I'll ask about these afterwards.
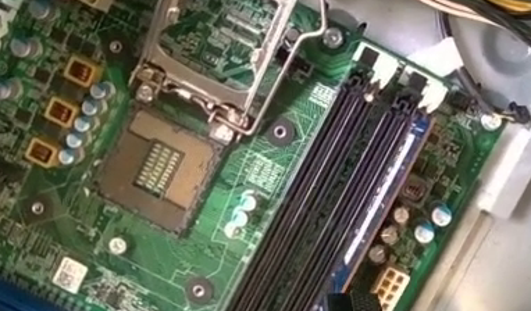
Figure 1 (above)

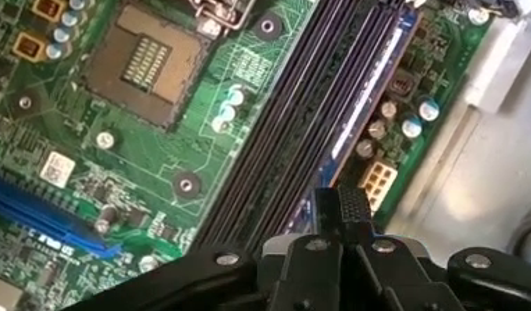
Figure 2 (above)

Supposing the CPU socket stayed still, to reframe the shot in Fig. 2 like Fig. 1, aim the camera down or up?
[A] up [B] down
[A] up
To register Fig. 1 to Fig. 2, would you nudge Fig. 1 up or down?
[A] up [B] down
[A] up
